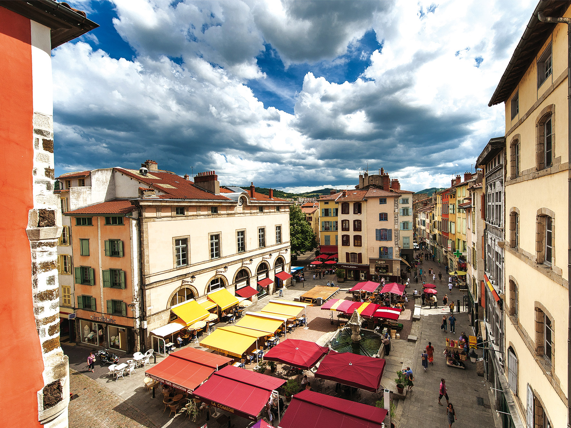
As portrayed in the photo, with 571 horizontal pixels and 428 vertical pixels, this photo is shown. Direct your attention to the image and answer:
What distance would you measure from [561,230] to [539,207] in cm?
160

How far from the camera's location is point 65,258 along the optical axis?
2233cm

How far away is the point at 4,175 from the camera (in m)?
4.45

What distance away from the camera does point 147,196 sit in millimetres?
19922

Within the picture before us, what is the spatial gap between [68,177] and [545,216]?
3043cm

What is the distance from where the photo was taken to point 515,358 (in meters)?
10.4

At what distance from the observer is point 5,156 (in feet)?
14.7

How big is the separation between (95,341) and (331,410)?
2008cm

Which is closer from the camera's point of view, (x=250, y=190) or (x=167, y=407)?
(x=167, y=407)

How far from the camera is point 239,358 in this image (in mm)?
17781

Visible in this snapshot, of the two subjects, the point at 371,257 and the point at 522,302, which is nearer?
the point at 522,302

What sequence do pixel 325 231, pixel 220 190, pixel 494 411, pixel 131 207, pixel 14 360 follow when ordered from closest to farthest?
pixel 14 360 < pixel 494 411 < pixel 131 207 < pixel 220 190 < pixel 325 231

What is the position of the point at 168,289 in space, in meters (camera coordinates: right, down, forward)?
(-8.94, 5.72, 21.06)

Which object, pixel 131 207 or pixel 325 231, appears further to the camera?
pixel 325 231

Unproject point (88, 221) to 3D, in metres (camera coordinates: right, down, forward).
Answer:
(-15.00, 0.54, 21.06)

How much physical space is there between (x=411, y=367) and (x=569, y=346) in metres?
13.6

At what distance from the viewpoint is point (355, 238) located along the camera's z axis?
1483 inches

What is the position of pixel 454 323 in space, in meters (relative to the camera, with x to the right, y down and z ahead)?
(13.53, 8.73, 22.11)

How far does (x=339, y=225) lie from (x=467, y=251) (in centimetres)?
1541

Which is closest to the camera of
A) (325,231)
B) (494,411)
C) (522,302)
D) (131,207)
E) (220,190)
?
(522,302)

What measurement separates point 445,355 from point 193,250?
66.2 feet

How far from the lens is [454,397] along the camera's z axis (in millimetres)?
14320

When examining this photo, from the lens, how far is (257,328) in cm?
1831
